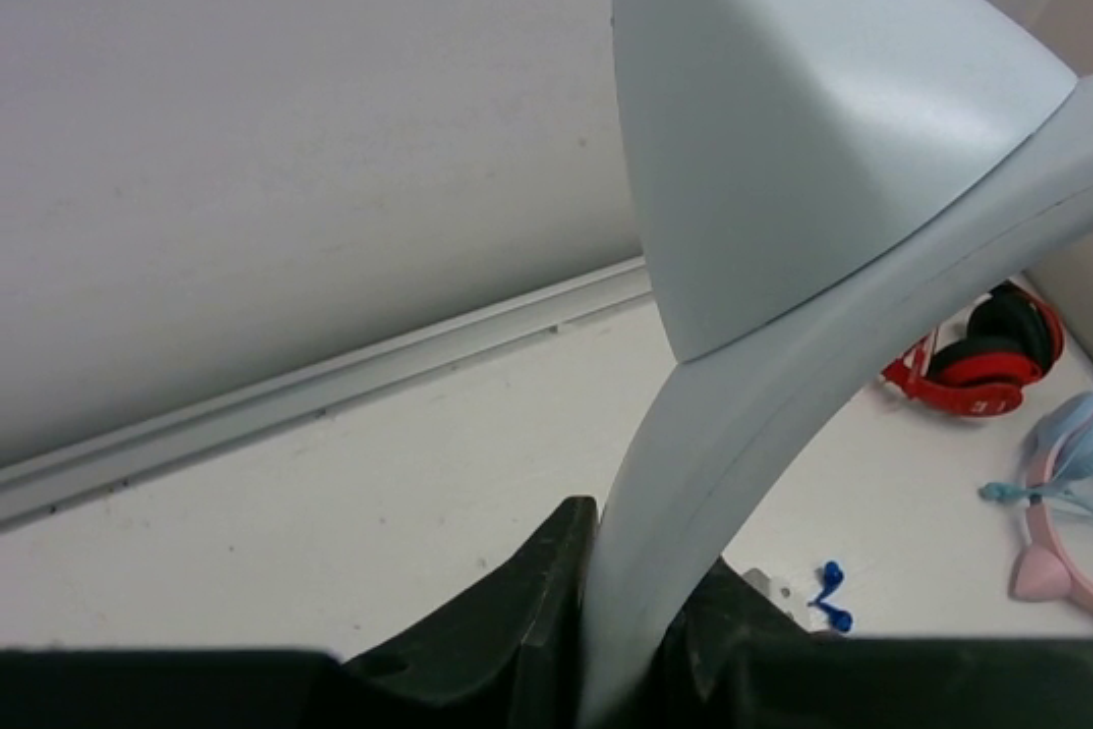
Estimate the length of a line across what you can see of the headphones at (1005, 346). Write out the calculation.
True size ≈ 14.0 cm
Endpoints: (927, 403), (1053, 313)
Size in pixels = √((1053 - 927)² + (403 - 313)²) = 155 px
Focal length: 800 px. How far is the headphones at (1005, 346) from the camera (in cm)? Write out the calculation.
Distance from the camera = focal length · true size / size in pixels = 800 · 14.0 / 155 = 72.3 cm
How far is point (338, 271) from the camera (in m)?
0.610
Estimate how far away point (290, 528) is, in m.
0.588
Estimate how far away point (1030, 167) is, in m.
0.072
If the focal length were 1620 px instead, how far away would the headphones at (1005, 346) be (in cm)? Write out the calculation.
Distance from the camera = focal length · true size / size in pixels = 1620 · 14.0 / 155 = 146.3 cm
